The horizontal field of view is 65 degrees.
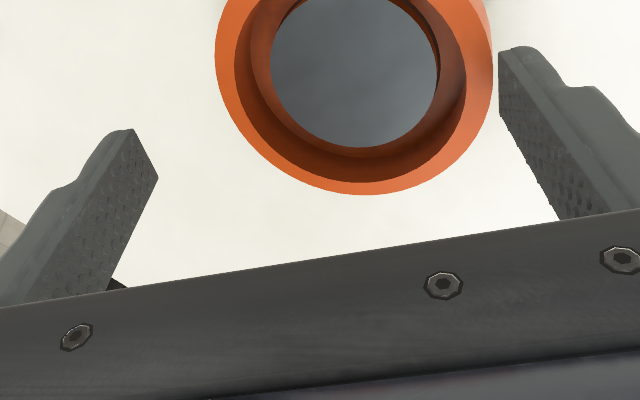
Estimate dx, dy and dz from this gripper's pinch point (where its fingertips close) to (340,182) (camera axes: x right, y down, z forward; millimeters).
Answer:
(10, 18, 43)

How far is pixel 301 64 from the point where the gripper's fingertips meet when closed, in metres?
0.035

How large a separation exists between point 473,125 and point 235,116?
87 millimetres

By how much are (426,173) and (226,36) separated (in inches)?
3.40

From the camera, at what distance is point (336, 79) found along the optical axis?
17.9 cm

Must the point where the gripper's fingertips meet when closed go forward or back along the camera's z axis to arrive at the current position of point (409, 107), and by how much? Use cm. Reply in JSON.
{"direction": "forward", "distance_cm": 2.6}

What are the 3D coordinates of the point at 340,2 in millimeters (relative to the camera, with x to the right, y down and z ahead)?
(7, -64, 161)

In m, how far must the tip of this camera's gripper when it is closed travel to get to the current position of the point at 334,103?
0.035

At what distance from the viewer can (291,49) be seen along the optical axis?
0.176 meters

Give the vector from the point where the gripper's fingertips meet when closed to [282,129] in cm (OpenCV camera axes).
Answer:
(-1.3, -0.4, 5.0)

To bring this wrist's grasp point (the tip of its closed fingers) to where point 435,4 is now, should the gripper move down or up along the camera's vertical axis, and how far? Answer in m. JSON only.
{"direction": "up", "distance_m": 0.032}

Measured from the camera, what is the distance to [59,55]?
10.31 inches

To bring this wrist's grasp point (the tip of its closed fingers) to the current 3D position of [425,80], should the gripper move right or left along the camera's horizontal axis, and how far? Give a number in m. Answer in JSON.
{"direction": "right", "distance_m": 0.039}

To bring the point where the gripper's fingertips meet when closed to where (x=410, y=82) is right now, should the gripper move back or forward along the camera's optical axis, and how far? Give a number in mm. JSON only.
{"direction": "forward", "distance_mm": 19}

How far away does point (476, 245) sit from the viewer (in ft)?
0.215

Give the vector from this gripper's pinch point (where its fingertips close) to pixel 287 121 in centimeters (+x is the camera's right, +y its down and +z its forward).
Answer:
(-1.1, -0.8, 5.1)

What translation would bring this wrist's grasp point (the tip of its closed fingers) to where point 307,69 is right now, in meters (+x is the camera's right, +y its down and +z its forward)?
(-0.002, -0.022, 0.026)

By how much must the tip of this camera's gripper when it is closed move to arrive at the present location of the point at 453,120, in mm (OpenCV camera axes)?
(50, -4, 24)

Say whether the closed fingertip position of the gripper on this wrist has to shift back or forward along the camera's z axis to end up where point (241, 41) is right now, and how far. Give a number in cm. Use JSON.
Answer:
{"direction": "forward", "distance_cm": 2.0}

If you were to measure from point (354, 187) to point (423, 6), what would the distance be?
0.071 meters
